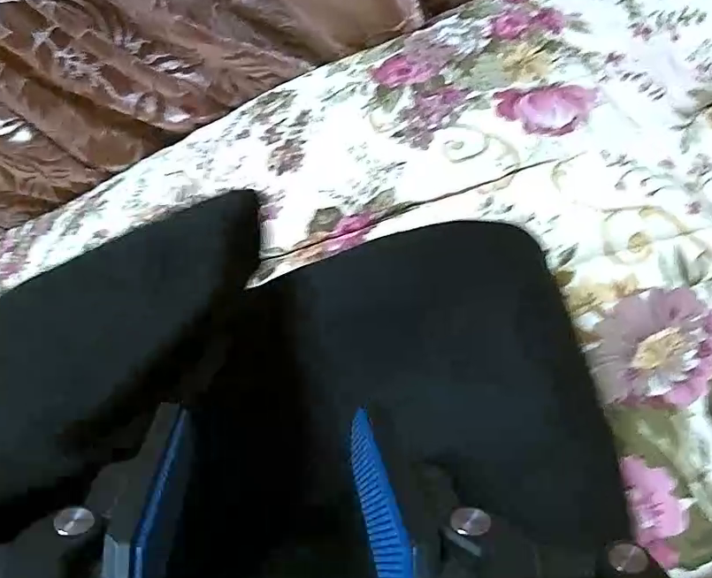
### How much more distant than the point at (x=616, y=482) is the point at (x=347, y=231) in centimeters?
Approx. 18.3 cm.

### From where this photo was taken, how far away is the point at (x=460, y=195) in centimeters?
Approx. 29.2 cm.

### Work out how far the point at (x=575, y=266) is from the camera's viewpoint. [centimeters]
Approx. 22.5 cm.

